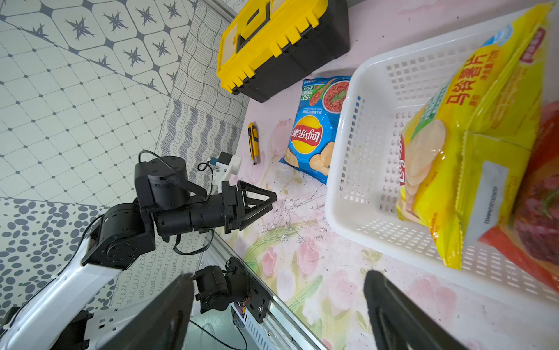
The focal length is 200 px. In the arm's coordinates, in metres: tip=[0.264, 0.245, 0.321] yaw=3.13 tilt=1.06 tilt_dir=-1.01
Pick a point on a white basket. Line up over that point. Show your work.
White basket: pixel (396, 80)
Where the gripper would land: (417, 262)
Offset right in the picture ≈ 0.038 m, ignoring height (the point only appears left of the landing spot because of the viewpoint)
Offset up in the picture ≈ 0.259 m
Picture right, in the arm's axes = (cos(yaw), sin(yaw)) = (cos(3.13), sin(3.13)) = (-1.000, 0.012)
Picture up, in the arm's axes = (-sin(yaw), cos(yaw)) = (-0.012, -1.000)
Move = offset right × picture right + offset up × picture up = 0.038 × (-1.000, 0.012) + 0.259 × (-0.012, -1.000) = (-0.041, -0.259) m
Target = tip + move = (0.264, 0.245) + (-0.041, -0.259) = (0.223, -0.014) m
Length of the move = √((-0.041)² + (-0.259)²) = 0.262 m
Already lined up (within 0.02 m)? 0.262 ≥ 0.02, so no
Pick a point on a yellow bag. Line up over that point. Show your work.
Yellow bag: pixel (468, 137)
Where the gripper would land: (417, 262)
Offset right in the picture ≈ 0.087 m
Offset up in the picture ≈ 0.088 m
Picture right, in the arm's axes = (cos(yaw), sin(yaw)) = (cos(3.13), sin(3.13)) = (-1.000, 0.012)
Picture up, in the arm's axes = (-sin(yaw), cos(yaw)) = (-0.012, -1.000)
Move = offset right × picture right + offset up × picture up = 0.087 × (-1.000, 0.012) + 0.088 × (-0.012, -1.000) = (-0.088, -0.087) m
Target = tip + move = (0.264, 0.245) + (-0.088, -0.087) = (0.176, 0.158) m
Length of the move = √((-0.088)² + (-0.087)²) = 0.124 m
Already lined up (within 0.02 m)? 0.124 ≥ 0.02, so no
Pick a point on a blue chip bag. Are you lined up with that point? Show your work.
Blue chip bag: pixel (325, 91)
Where the gripper would land: (417, 262)
Offset right in the picture ≈ -0.085 m
Offset up in the picture ≈ 0.305 m
Picture right, in the arm's axes = (cos(yaw), sin(yaw)) = (cos(3.13), sin(3.13)) = (-1.000, 0.012)
Picture up, in the arm's axes = (-sin(yaw), cos(yaw)) = (-0.012, -1.000)
Move = offset right × picture right + offset up × picture up = -0.085 × (-1.000, 0.012) + 0.305 × (-0.012, -1.000) = (0.081, -0.306) m
Target = tip + move = (0.264, 0.245) + (0.081, -0.306) = (0.345, -0.061) m
Length of the move = √(0.081² + (-0.306)²) = 0.317 m
Lined up (within 0.02 m)? 0.317 ≥ 0.02, so no
